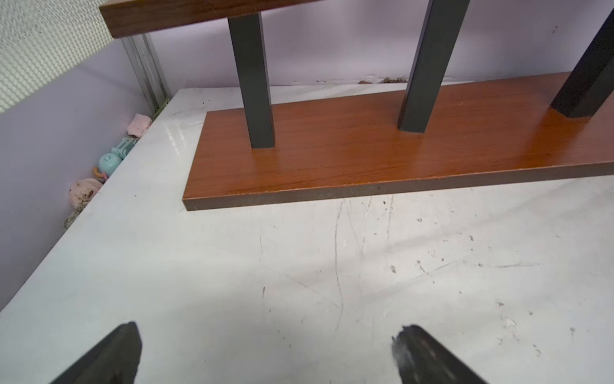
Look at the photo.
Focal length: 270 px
How far is pixel [93, 49] from me, looking through this camera?
Answer: Around 6.6in.
Let me know the depth of pixel [355, 286].
Answer: Its depth is about 7.8in.
the depth at pixel [100, 185]?
Answer: Maybe 12.2in.
Depth of pixel [124, 89] minus depth of pixel [100, 325]?
Answer: Roughly 7.6in.
Not the pixel distance, the real one: how far is pixel [355, 286] from pixel [52, 255]?
Answer: Roughly 10.4in in a straight line.
camera to pixel [52, 255] distance pls
Answer: Close to 8.4in.
